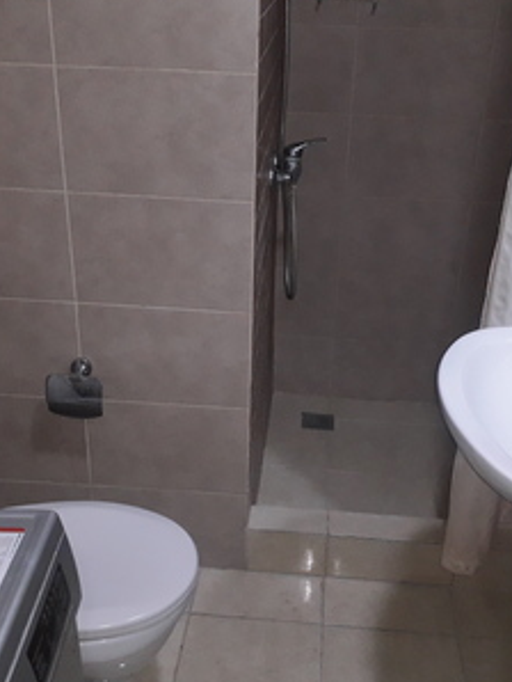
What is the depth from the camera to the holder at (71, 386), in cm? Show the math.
Opposite edges: (77, 357), (77, 419)
Actual size across the view ≈ 14.5 cm
Size in the image = 419 - 357 = 62 px
Focal length ≈ 810 px
Depth = focal length · actual size / size in the image = 810 · 14.5 / 62 = 189.4 cm
